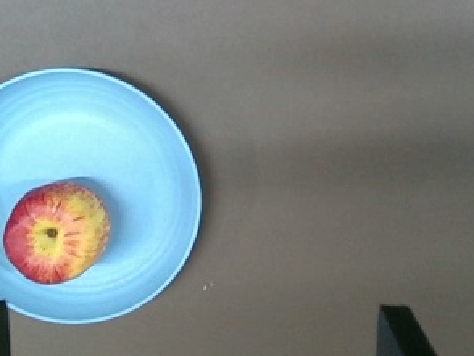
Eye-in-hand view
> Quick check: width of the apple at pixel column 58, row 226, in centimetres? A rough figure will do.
7 centimetres
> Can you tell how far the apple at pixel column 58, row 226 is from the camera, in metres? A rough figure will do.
0.43 metres
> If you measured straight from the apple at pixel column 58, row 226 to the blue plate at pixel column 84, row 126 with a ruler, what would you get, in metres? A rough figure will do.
0.08 metres
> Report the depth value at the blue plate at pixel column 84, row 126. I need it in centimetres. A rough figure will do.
48 centimetres
